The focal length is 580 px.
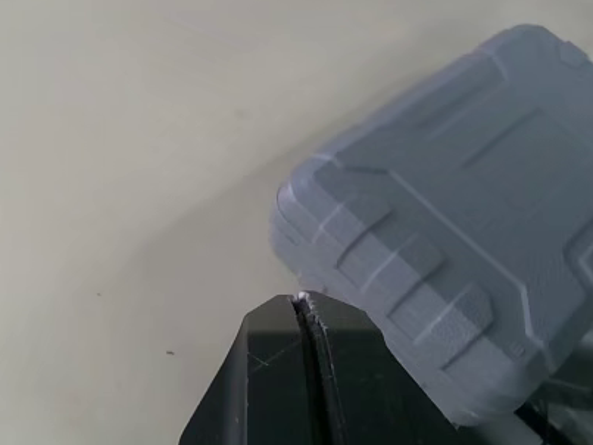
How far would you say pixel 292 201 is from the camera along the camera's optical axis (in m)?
0.214

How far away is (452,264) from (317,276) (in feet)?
0.157

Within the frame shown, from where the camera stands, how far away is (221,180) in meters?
0.241

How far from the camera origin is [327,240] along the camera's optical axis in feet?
0.684

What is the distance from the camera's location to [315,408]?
63 millimetres

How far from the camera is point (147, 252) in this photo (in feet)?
0.708

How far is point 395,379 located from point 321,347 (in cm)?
1.0

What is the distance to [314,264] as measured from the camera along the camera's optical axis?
215mm

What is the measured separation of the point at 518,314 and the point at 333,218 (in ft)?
0.234

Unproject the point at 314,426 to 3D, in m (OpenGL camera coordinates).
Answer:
(0.002, -0.022, -0.061)

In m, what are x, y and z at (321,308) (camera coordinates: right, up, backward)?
(0.003, -0.012, -0.081)

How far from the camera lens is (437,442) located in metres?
0.060

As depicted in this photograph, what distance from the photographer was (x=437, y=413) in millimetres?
64

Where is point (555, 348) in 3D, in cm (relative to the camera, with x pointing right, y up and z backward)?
(8.9, -4.4, -20.3)

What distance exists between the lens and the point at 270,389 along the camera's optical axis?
0.064 meters
